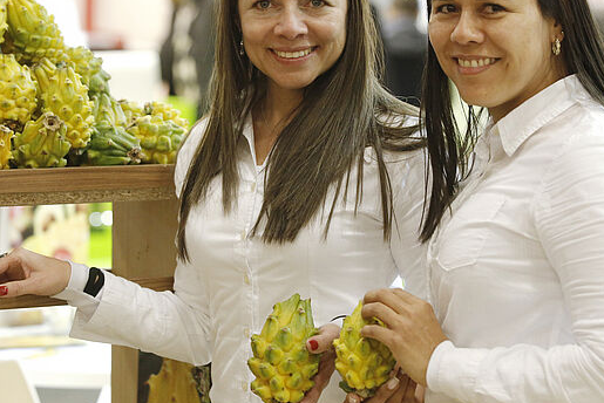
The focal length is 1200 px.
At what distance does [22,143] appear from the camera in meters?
2.08

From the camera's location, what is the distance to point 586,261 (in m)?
1.54

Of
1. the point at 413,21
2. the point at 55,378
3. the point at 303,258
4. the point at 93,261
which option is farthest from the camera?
the point at 413,21

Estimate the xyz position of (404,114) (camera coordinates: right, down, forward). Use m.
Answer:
(0.18, -0.15, 2.12)

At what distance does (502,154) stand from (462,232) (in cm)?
15

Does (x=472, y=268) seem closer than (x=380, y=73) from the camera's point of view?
Yes

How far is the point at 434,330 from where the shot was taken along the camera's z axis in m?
1.72

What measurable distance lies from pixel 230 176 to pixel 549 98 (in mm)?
640

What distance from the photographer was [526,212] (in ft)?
5.35

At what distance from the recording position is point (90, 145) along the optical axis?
221 cm

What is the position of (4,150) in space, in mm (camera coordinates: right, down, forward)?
(-513, -87, 2042)

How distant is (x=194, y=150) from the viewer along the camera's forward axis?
2.24m

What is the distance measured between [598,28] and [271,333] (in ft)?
2.16

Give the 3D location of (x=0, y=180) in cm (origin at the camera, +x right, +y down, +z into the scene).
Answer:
(-51, -3, 200)

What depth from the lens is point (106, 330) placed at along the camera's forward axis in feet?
7.14

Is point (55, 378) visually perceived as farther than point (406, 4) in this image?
No

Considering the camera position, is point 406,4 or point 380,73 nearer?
point 380,73

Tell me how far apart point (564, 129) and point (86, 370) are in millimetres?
2023

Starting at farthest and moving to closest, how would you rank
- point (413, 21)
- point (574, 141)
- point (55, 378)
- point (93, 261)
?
point (413, 21)
point (93, 261)
point (55, 378)
point (574, 141)

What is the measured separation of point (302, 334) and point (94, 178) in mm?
529

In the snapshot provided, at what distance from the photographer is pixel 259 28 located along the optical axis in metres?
2.04

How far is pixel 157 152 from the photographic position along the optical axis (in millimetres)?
2306

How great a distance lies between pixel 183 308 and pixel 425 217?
53 centimetres
